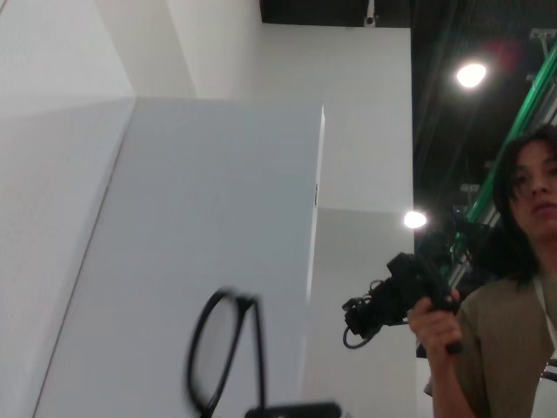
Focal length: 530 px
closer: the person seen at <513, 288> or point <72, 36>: point <72, 36>
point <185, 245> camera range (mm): 877
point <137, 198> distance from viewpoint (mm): 935
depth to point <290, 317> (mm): 795
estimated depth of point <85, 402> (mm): 767
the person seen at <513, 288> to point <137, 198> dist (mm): 701
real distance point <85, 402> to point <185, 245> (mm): 274
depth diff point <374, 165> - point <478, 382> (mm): 1063
